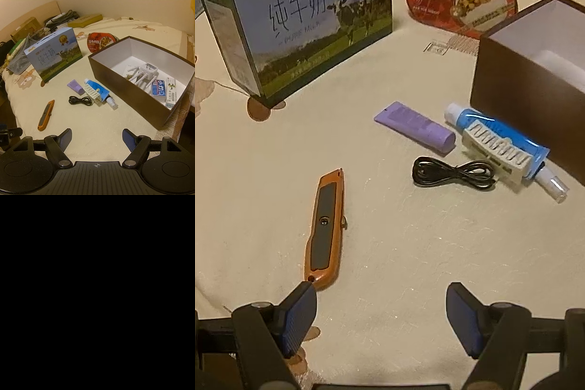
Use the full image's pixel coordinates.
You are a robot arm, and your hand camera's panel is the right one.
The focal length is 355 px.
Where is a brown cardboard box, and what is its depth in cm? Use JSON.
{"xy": [581, 148], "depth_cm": 36.3}
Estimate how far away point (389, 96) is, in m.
0.487
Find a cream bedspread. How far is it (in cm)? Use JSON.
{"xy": [212, 167], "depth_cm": 43.6}
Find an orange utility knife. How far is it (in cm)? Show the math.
Location: (324, 228)
Endpoints: (311, 227), (342, 232)
Span in pixels = sqrt((342 - 311)^2 + (232 - 227)^2) = 31 px
True span ≈ 3.2 cm
Distance from the camera = focal length * true span / span in pixels = 355 * 3.2 / 31 = 36.6 cm
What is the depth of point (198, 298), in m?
0.358
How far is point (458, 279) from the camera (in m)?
0.343
